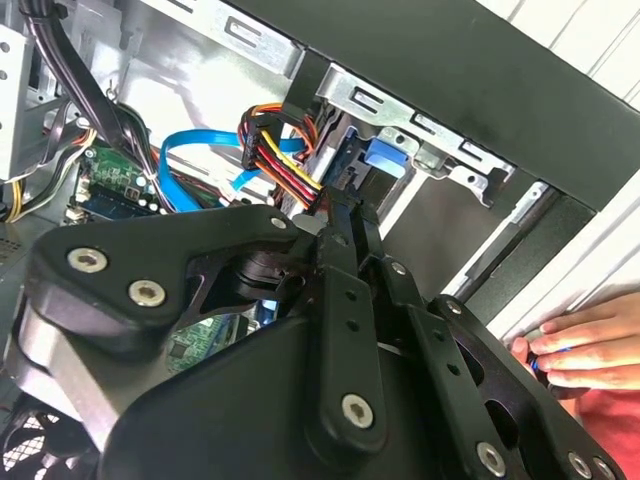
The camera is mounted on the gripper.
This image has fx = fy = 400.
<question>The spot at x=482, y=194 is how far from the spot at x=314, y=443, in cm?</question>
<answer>It comes to 14.0 cm.</answer>
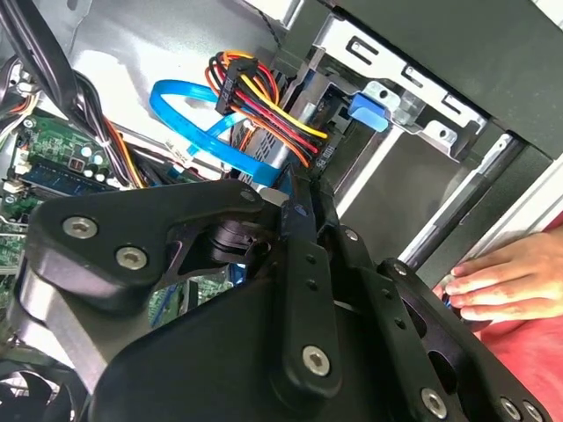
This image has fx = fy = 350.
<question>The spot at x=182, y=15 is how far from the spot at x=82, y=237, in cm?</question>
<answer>It comes to 24.0 cm.</answer>
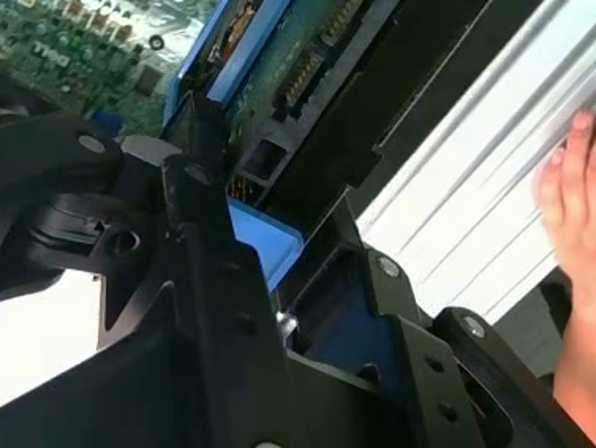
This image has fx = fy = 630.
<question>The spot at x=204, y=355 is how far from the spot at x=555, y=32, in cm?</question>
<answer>It comes to 48.6 cm.</answer>
